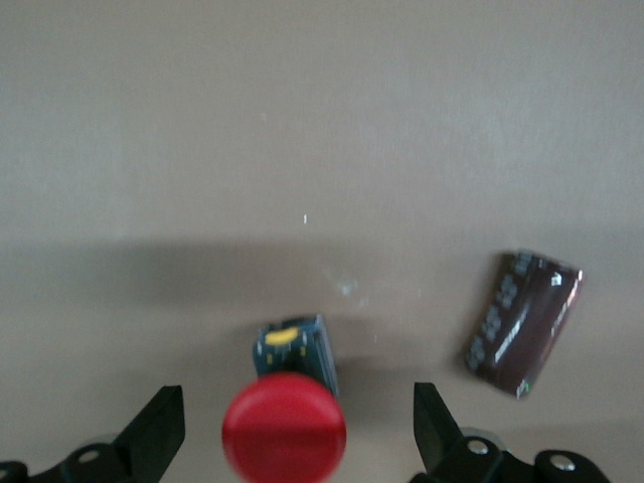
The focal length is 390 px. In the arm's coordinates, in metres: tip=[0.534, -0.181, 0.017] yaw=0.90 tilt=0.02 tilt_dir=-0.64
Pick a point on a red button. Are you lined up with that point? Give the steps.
Red button: pixel (284, 432)
Where the gripper would land: (300, 393)
Offset right in the image ≈ -0.003 m
Offset up in the image ≈ 0.008 m (measured parallel to the ground, though from here the point appears below the landing spot)
Image right, in the arm's axes = (cos(yaw), sin(yaw)) = (cos(0.90), sin(0.90)) = (0.622, 0.783)
Image up, in the arm's axes = (-sin(yaw), cos(yaw)) = (-0.783, 0.622)
Move = offset right × image right + offset up × image up = -0.003 × (0.622, 0.783) + 0.008 × (-0.783, 0.622) = (-0.008, 0.003) m
New position = tip + move = (0.534, -0.181) + (-0.008, 0.003) = (0.526, -0.178) m
Length of the move = √((-0.008)² + 0.003²) = 0.009 m
Lined up (within 0.02 m)? 0.009 < 0.02, so yes
